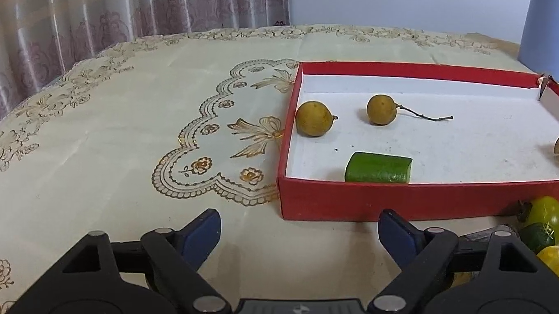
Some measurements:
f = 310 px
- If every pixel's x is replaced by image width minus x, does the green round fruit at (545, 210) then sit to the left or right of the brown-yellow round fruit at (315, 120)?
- left
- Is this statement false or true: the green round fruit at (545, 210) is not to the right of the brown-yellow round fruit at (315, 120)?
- false
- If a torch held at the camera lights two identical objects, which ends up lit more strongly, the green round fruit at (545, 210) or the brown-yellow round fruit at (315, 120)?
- the green round fruit
